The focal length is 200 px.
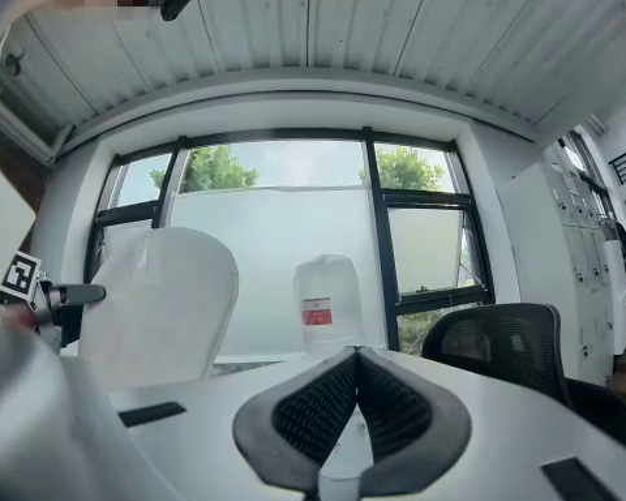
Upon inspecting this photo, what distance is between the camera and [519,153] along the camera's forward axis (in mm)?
1210

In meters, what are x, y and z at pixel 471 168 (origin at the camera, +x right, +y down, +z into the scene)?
(1.405, -0.764, 1.340)

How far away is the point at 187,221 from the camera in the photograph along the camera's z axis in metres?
1.476

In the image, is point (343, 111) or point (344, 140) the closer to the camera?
point (343, 111)

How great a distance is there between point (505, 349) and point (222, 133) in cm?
220.5

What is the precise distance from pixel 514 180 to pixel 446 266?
88.0 cm

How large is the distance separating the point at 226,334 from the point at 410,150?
220.4 centimetres

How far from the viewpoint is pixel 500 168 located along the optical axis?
1150 mm

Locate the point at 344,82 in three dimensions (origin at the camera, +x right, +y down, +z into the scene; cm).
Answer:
(18.4, -129.6, 123.5)

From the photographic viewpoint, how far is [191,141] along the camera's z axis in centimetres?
162.4

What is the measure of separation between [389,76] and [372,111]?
0.374m

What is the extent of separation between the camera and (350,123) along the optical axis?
4.982ft

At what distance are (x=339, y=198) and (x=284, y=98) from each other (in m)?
0.905

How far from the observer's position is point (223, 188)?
152.8cm

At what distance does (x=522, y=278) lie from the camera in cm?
88.3

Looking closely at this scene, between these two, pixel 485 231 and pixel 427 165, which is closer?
pixel 485 231

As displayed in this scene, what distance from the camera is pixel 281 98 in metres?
1.320

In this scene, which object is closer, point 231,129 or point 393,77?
point 393,77

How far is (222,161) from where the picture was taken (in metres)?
1.590

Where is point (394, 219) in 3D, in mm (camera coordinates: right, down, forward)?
(639, -247, 1455)

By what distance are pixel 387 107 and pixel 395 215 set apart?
91.9 centimetres
